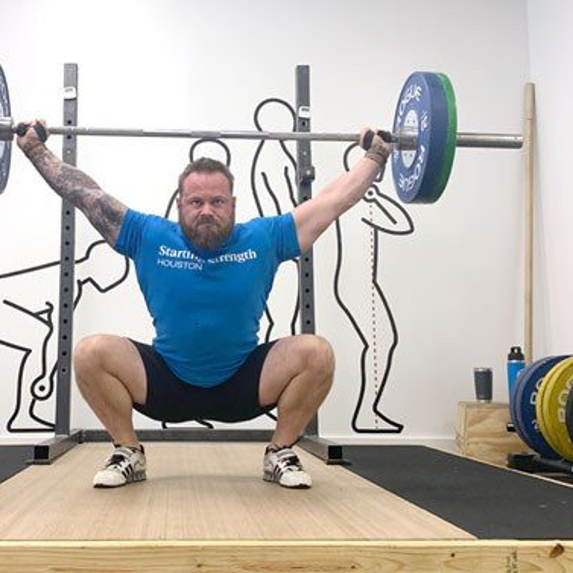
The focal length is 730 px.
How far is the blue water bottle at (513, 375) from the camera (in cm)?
339.8
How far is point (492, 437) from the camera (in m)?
3.32
